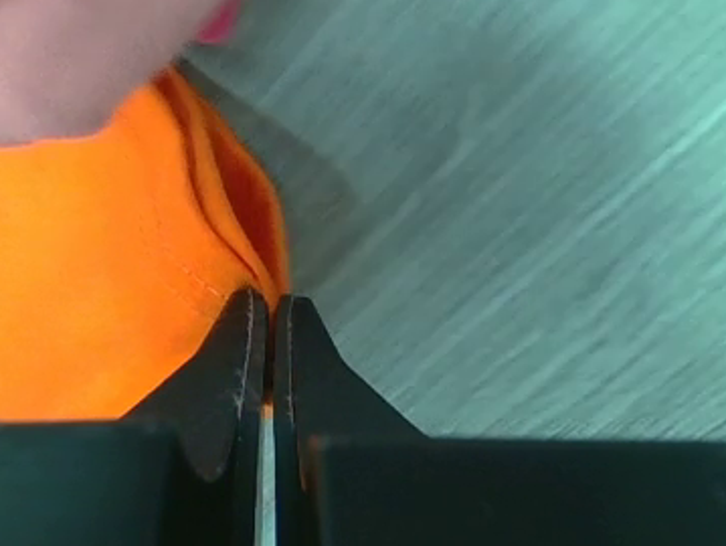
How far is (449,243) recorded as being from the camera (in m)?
0.175

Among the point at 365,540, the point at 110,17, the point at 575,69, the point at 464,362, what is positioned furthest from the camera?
the point at 464,362

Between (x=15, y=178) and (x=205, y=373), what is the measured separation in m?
0.108

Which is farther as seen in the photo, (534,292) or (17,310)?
(17,310)

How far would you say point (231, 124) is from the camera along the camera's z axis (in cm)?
17.9

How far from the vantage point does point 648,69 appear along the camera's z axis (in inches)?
6.19

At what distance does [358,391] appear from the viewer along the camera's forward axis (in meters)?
0.098

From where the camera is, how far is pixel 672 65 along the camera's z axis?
15.6cm

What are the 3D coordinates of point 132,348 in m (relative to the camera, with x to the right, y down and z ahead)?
(-0.056, 0.018, 0.190)

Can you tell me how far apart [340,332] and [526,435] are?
0.154 ft

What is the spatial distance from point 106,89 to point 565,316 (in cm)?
10.6

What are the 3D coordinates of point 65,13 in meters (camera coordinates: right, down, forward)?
(-0.041, -0.036, 0.103)

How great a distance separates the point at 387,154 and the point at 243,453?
10.7cm

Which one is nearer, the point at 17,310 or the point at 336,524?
the point at 336,524

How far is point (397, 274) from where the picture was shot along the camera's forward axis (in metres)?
0.179

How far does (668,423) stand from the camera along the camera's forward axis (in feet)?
0.568

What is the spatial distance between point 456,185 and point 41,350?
111mm

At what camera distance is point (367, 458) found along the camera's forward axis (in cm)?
3.5

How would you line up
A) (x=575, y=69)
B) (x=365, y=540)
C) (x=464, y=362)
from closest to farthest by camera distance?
(x=365, y=540), (x=575, y=69), (x=464, y=362)

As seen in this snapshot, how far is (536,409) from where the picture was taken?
0.588ft

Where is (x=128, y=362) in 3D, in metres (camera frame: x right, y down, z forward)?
(-0.058, 0.022, 0.191)

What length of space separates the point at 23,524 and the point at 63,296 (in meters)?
0.169
